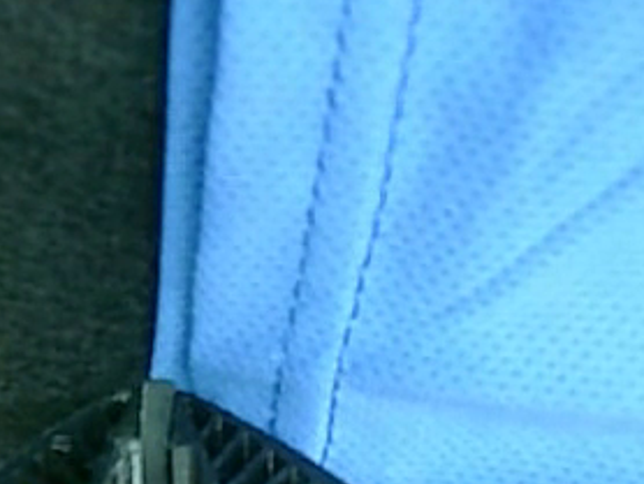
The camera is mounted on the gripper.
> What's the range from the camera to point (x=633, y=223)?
~11.1 centimetres
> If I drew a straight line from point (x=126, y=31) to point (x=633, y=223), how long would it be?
~5.5 centimetres
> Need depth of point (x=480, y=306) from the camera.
~11.2 centimetres
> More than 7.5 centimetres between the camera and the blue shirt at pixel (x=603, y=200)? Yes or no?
Yes
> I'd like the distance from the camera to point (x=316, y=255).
~10.7 centimetres
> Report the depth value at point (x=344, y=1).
~9.7 centimetres
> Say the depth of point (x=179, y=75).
~10.0 centimetres
